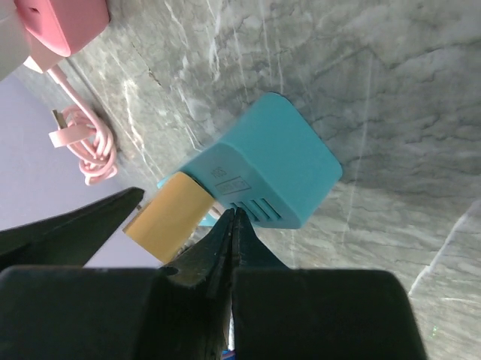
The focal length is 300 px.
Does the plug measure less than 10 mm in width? nope
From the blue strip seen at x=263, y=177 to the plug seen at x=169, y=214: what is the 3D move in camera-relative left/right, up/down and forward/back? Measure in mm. 45 mm left, 18 mm down and 41 mm forward
